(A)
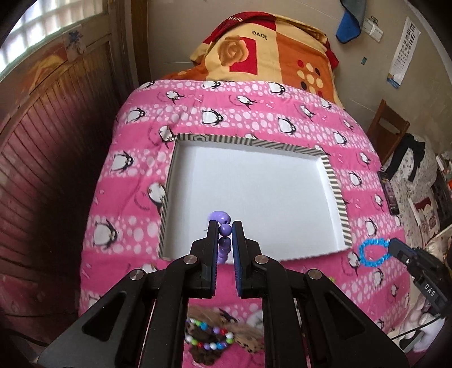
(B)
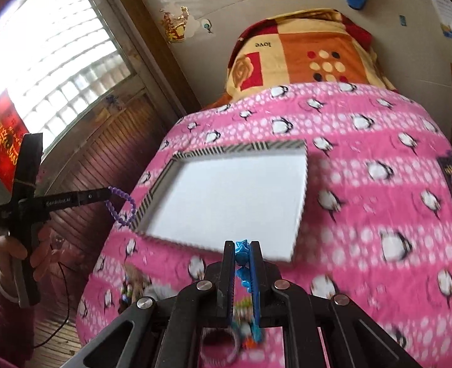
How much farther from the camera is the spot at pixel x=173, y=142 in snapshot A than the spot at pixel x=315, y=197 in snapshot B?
62 mm.
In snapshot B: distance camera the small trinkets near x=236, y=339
About 176 mm.
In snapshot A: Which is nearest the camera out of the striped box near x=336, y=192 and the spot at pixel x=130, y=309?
The spot at pixel x=130, y=309.
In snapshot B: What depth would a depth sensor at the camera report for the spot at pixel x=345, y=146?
About 322 mm.
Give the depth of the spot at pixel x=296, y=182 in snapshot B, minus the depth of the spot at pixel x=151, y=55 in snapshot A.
-242 mm.
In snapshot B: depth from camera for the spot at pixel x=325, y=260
About 212 mm.
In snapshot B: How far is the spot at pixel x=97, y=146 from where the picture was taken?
About 535 mm.
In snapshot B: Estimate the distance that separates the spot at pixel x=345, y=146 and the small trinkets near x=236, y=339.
About 373 mm.
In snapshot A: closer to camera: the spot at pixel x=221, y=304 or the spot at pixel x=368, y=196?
The spot at pixel x=221, y=304.
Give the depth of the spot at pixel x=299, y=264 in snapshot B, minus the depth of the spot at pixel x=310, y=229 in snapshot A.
-68 mm.
